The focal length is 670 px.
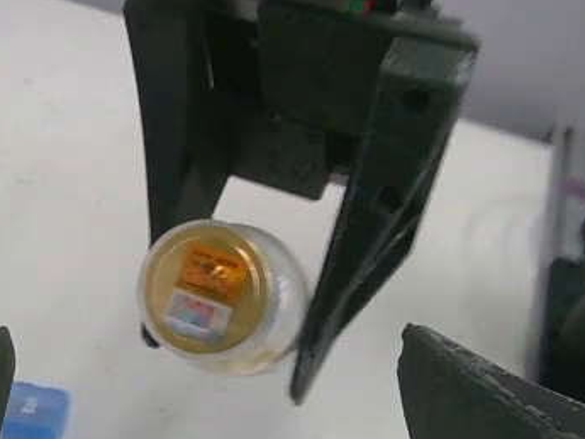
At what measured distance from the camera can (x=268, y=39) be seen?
202 millimetres

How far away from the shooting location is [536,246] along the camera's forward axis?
0.586 meters

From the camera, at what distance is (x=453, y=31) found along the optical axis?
18.3 cm

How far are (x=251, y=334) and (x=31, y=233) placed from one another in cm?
37.0

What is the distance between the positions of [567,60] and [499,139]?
0.328 ft

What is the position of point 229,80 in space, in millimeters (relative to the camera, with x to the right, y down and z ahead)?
(-22, -48, 231)

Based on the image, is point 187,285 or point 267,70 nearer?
point 187,285

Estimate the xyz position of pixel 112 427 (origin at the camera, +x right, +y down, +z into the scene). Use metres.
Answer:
(-0.111, 0.129, 0.394)

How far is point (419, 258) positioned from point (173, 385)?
23.2cm

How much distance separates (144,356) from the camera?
43.6cm

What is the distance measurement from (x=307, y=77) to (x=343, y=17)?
26mm

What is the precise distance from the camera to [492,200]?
62.0 cm

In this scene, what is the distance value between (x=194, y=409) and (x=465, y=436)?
0.327m

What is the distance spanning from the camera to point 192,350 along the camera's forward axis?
18.1cm

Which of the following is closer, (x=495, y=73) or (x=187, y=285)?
(x=187, y=285)

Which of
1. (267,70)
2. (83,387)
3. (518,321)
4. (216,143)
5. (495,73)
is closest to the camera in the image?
(267,70)

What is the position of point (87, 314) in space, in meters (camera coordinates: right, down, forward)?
(-0.144, 0.067, 0.451)

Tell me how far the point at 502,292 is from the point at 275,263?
14.98 inches

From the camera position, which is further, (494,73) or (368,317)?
(494,73)

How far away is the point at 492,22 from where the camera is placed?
27.40 inches

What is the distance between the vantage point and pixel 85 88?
643 mm

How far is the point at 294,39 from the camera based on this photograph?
19.8 cm

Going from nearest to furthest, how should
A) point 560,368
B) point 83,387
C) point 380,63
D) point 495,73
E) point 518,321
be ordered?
point 380,63
point 83,387
point 560,368
point 518,321
point 495,73
